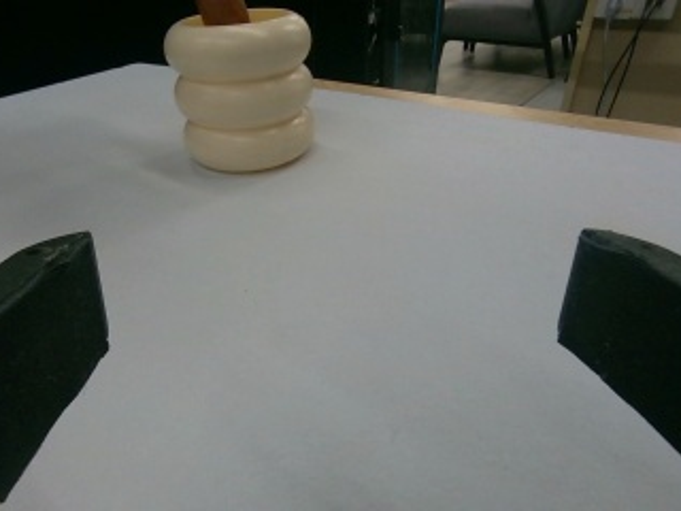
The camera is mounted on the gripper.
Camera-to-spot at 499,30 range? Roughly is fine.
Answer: 3104 millimetres
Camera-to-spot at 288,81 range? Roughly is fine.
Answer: 315 millimetres
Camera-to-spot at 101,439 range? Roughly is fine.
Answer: 157 millimetres
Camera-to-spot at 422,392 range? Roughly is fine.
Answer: 174 millimetres
